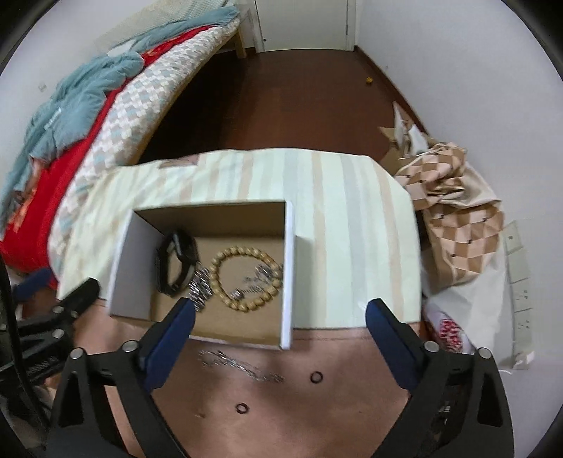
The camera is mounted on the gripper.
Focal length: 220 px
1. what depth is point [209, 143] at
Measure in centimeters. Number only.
97.9
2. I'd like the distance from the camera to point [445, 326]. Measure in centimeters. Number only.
42.7
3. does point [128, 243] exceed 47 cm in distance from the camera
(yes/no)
No
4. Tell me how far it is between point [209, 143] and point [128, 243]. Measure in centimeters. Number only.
94.4
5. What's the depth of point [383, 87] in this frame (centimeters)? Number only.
109.8
